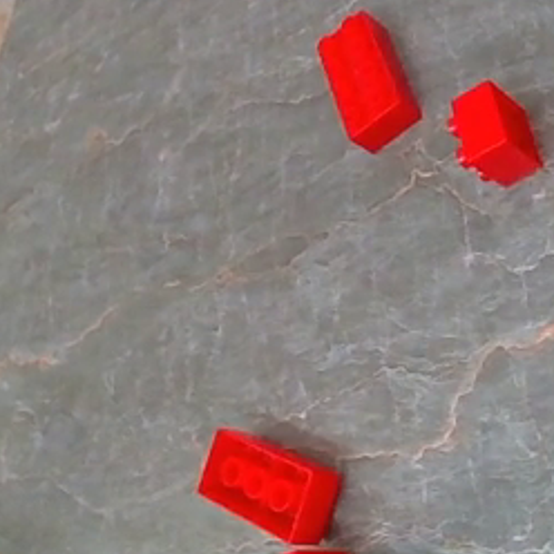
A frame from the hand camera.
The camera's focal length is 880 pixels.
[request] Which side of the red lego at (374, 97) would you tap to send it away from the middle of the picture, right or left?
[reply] left
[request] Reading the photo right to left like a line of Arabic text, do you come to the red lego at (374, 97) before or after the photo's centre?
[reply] before
